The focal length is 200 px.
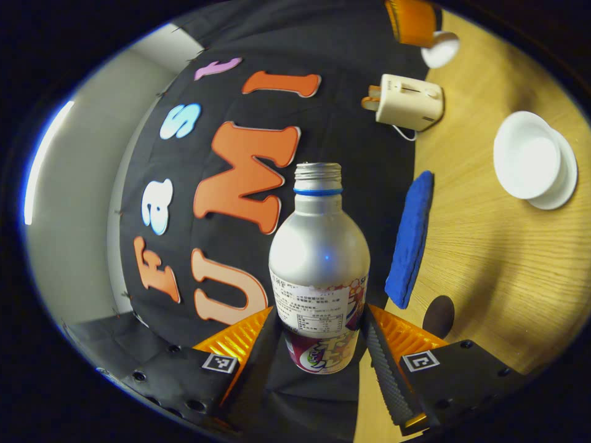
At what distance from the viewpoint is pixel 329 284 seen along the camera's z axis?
0.294ft

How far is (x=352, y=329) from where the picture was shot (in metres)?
0.11

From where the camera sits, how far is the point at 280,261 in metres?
0.10

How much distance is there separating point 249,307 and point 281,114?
2.272 feet

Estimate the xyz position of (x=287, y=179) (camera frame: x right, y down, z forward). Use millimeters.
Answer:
(-24, -132, 533)

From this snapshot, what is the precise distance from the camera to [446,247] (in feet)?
0.80

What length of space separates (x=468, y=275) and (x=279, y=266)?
233 millimetres

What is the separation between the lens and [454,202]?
24.8 cm

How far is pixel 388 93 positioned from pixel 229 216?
0.54m

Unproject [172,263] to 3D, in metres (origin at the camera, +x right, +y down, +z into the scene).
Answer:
(-0.463, 0.172, 0.618)

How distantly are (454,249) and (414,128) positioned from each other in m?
0.39

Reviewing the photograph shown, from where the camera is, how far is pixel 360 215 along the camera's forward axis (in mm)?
497

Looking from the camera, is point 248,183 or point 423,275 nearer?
point 423,275

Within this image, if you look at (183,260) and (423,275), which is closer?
(423,275)

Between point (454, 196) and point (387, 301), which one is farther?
point (387, 301)

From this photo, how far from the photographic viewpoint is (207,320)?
1.924 feet

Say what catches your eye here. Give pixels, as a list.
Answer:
- white teacup [529, 155]
- silver water bottle [319, 258]
- dark round coaster [439, 316]

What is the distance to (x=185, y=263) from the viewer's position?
599 millimetres
